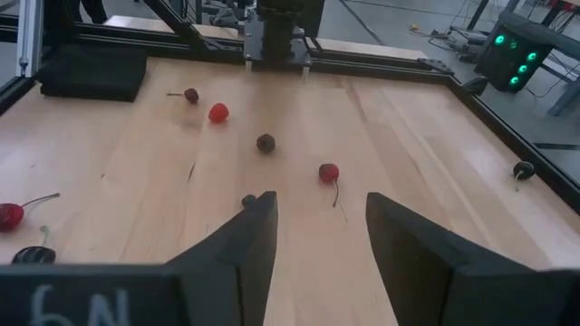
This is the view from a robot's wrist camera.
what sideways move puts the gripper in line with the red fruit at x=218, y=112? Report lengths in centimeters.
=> left 10.6
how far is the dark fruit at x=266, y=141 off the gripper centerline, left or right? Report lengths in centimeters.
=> left 3.9
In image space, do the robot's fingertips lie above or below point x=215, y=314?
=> Above.
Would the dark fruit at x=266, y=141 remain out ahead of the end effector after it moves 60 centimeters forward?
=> No.
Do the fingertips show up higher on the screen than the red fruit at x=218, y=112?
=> No.
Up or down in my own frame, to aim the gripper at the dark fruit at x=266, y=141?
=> down
